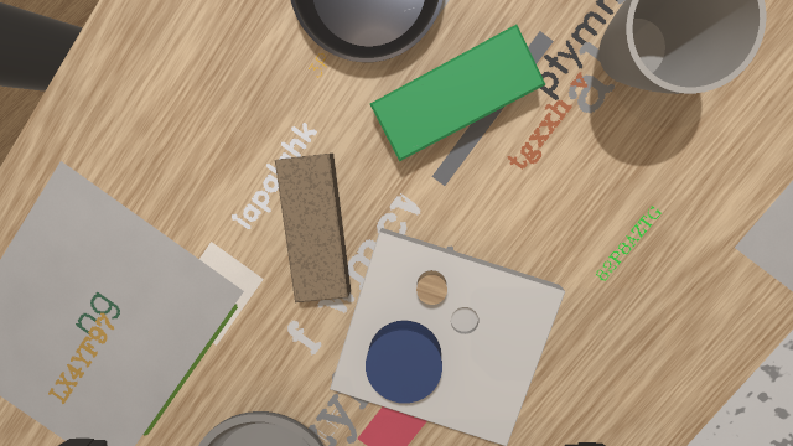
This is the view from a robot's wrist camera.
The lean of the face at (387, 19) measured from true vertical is 90 degrees.
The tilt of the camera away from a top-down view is 9 degrees.
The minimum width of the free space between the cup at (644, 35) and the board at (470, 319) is 10 cm.
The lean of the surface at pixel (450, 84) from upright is 90 degrees.
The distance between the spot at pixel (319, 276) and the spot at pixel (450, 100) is 11 cm.
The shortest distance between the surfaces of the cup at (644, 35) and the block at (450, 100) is 3 cm.
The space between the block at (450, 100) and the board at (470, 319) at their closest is 4 cm.
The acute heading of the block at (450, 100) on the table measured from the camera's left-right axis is 28 degrees.
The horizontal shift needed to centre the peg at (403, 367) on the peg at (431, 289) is 4 cm.
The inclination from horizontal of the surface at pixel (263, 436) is 0 degrees.
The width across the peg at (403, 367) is 4 cm.
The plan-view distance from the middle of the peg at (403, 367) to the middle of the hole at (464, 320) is 4 cm.
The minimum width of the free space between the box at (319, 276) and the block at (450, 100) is 3 cm.
